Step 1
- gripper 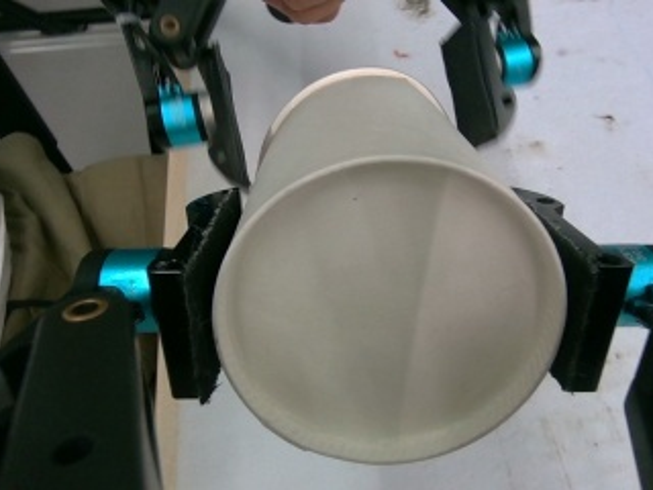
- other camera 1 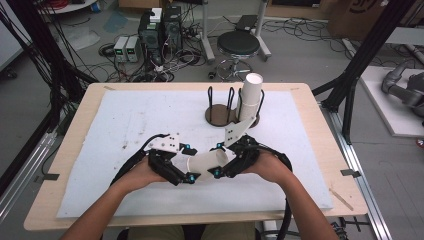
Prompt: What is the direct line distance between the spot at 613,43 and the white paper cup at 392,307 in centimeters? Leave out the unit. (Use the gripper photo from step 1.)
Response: 31.5

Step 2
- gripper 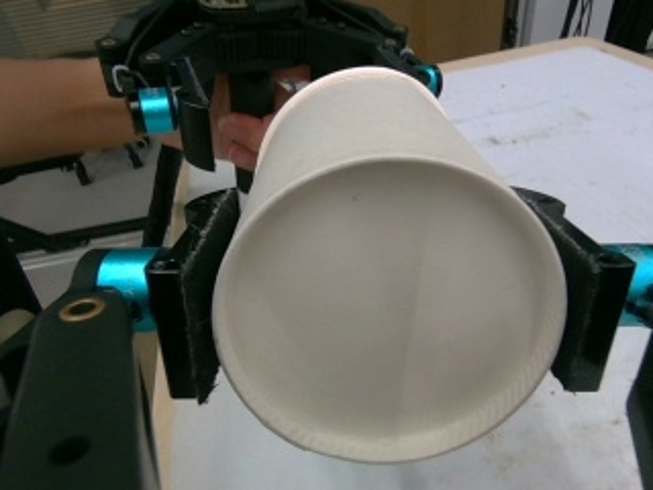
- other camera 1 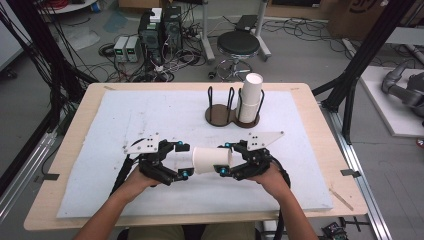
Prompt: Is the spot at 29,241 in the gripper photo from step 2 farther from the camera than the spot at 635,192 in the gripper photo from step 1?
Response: Yes.

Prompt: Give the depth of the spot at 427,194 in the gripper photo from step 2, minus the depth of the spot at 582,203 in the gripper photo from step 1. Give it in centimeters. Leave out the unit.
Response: -16.8

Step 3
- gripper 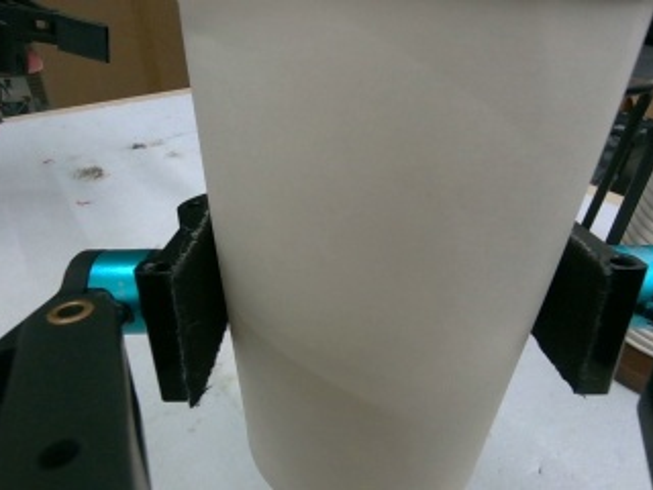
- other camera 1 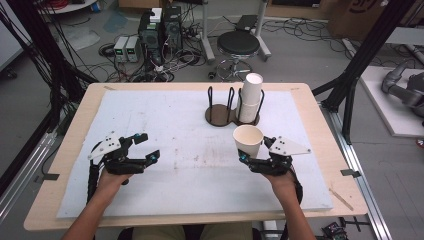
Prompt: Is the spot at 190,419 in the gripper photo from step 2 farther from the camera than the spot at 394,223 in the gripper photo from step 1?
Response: Yes.

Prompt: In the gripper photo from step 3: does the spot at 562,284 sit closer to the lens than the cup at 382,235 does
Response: No.

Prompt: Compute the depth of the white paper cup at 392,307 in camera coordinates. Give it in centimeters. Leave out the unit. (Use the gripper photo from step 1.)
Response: 7.8

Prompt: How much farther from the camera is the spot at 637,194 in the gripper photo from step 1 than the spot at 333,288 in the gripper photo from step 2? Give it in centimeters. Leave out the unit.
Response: 16.2

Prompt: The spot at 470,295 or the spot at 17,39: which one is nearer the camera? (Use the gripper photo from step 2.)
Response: spot at 470,295

